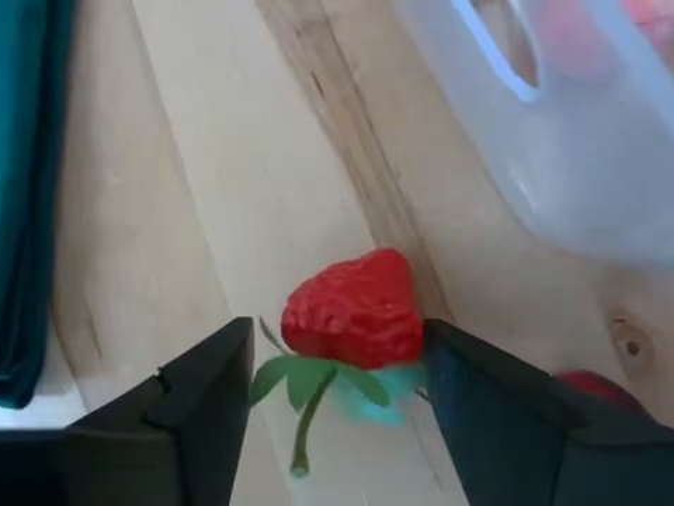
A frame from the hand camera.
How far is pixel (174, 27) from me, looking through this camera (cm)? Just the number.
13.5

What distance separates pixel (461, 399) from the camera (cm)? Just the number.
8.7

Camera distance of pixel (172, 295) (cm)? Just the number.
13.1

Check: pixel (666, 176) nearer than 19 centimeters to camera?
yep

How far do you reckon pixel (666, 176) is from pixel (195, 200) (cm)? Just the number.
11.8

How far is pixel (410, 391) from where the picture was taken (cm)? Just the number.
11.6

Check whether the distance from the camera to pixel (501, 291) is below 5 centimeters.
nope

What's the depth to pixel (195, 200) (cm)? Just the number.
13.1

